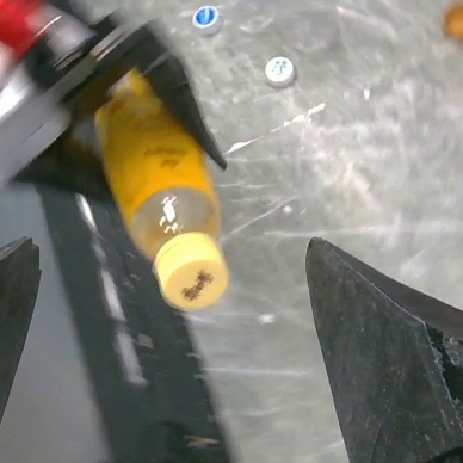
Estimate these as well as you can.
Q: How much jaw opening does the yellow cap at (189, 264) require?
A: 2.9 cm
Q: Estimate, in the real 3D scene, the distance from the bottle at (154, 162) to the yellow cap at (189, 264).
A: 7.0 cm
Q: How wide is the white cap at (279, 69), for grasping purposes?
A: 3.1 cm
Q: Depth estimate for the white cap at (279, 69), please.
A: 49.5 cm
